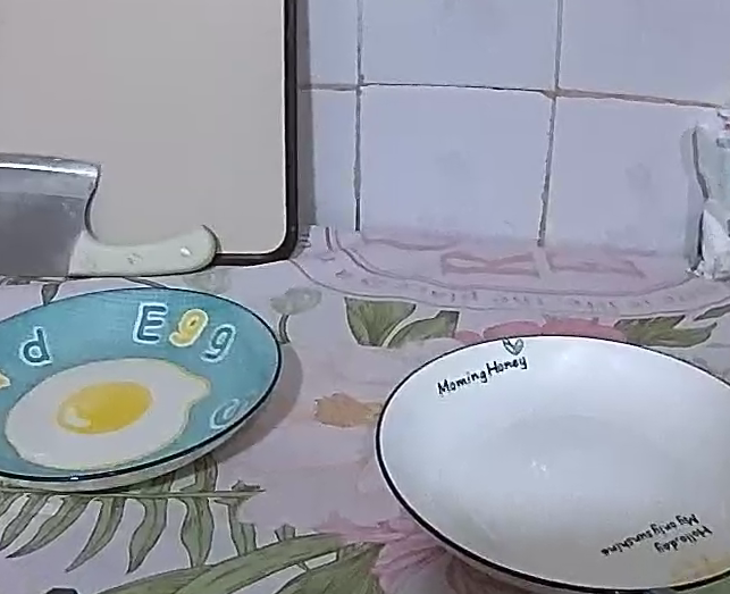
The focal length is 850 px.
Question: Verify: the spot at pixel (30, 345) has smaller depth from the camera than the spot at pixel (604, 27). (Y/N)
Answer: Y

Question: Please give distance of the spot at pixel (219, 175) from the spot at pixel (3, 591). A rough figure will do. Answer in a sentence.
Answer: It comes to 371 mm.

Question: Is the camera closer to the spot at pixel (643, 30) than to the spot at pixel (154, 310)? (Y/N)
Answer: N

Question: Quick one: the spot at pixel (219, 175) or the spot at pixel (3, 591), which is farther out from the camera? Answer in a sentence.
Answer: The spot at pixel (219, 175) is the farther one.

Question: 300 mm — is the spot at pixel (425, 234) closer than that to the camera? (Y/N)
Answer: N

